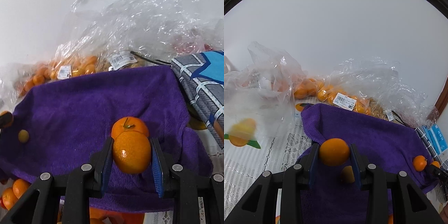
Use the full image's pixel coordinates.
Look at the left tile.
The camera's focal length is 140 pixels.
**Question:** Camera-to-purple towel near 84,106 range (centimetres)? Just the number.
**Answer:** 24.8

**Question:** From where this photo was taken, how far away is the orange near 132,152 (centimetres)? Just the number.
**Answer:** 9.8

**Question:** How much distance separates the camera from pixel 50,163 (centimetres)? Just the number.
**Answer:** 18.2

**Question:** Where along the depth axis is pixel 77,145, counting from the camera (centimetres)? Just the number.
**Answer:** 19.2

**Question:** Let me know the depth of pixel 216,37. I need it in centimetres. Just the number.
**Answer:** 23.2

